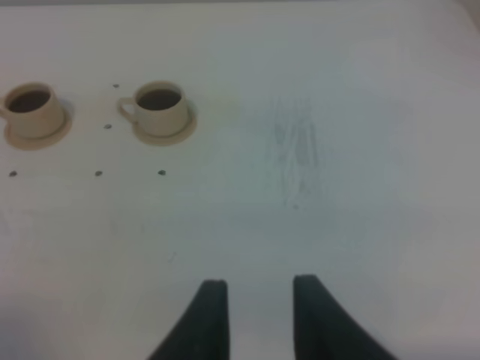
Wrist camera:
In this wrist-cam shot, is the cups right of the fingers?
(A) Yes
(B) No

(B)

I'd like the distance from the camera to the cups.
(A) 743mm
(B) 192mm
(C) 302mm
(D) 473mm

(D)

